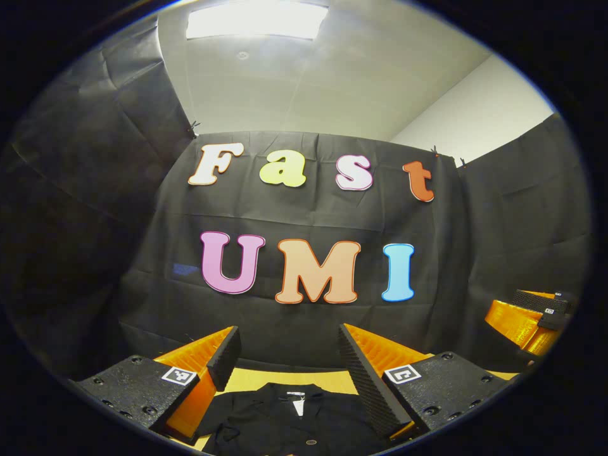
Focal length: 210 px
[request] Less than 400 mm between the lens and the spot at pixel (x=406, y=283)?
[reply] nope
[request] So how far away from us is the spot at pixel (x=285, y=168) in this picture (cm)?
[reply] 94.9
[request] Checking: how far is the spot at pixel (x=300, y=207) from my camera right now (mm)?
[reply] 896
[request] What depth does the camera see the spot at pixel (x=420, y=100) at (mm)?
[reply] 1365
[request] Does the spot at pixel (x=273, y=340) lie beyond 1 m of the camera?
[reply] nope
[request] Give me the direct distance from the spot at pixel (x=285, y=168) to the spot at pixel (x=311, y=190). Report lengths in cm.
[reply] 18.6
